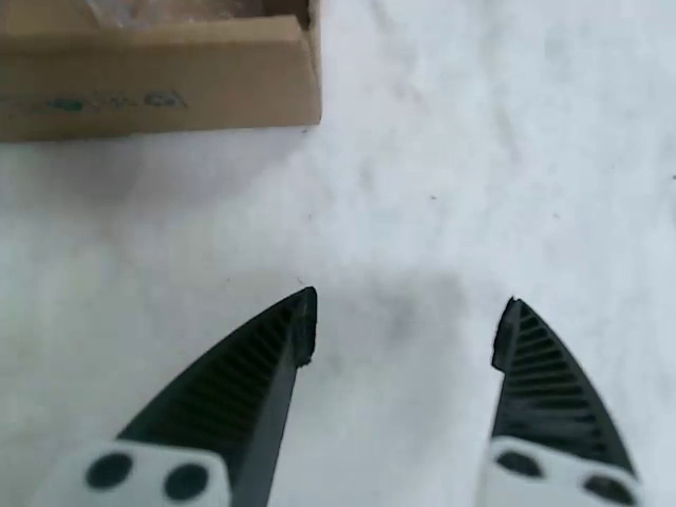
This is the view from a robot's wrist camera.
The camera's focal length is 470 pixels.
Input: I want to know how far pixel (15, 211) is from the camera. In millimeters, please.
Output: 167 millimeters
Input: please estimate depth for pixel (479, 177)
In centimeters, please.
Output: 16.9 centimeters
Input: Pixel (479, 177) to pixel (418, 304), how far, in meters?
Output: 0.050 meters
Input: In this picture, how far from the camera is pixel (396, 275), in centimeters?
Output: 16.4 centimeters
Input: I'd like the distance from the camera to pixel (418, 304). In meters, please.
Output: 0.163 meters
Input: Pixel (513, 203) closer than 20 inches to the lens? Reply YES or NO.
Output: YES
